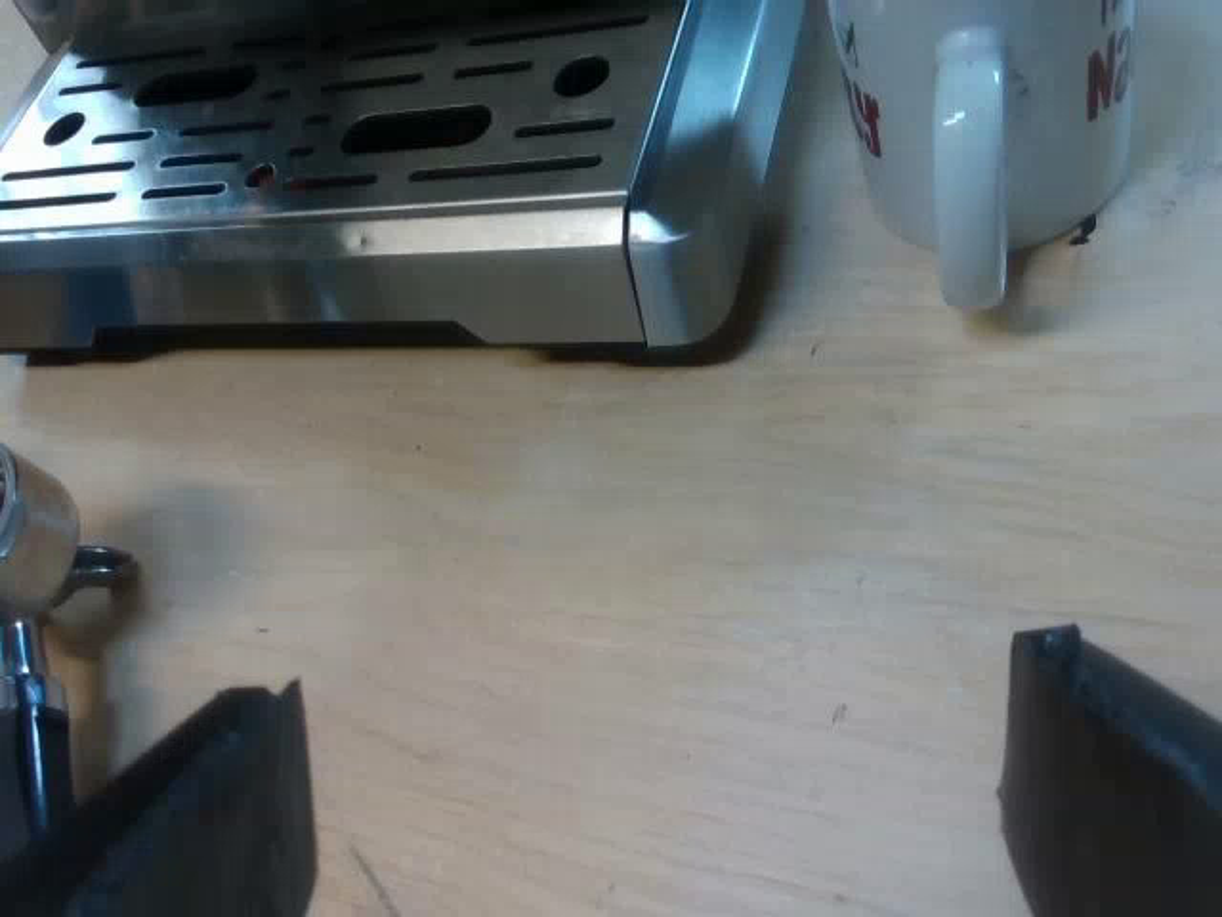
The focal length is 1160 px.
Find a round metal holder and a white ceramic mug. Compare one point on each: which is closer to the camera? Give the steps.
Round metal holder: pixel (31, 528), depth: about 34.0 cm
White ceramic mug: pixel (974, 115), depth: about 28.6 cm
Compare the depths: 28.6 < 34.0
Answer: white ceramic mug
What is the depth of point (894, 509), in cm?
32.0
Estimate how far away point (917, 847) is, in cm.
27.1
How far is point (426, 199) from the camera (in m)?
0.36
